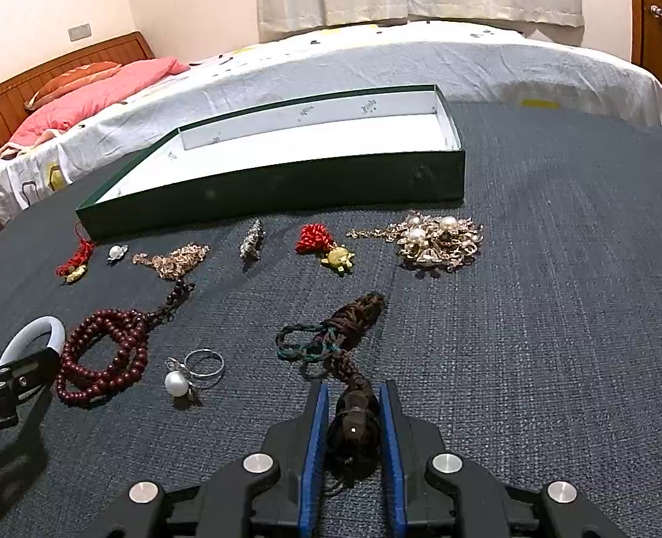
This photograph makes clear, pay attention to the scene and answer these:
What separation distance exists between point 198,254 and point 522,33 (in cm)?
199.3

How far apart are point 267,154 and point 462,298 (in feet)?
0.87

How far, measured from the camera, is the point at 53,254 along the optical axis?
32.0 centimetres

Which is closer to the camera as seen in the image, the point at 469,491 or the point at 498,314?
the point at 469,491

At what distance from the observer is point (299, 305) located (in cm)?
18.1

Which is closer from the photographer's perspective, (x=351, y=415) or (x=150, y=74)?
(x=351, y=415)

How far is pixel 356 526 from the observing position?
9.6 cm

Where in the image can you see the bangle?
[42, 329]

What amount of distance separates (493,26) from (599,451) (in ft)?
6.52

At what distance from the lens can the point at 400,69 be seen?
52.9 cm

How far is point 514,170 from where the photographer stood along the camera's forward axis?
0.26m

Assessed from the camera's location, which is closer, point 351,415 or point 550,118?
point 351,415

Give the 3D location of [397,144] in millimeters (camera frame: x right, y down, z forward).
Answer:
(59, -113, 321)

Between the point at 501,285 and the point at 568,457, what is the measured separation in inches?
3.54

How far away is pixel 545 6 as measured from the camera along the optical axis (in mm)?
1282

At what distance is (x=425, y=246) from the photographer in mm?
183

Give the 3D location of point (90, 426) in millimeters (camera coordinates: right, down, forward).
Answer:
(-118, 72, 141)

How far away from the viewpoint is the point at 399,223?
0.22 metres

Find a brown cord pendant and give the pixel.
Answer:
(354, 425)
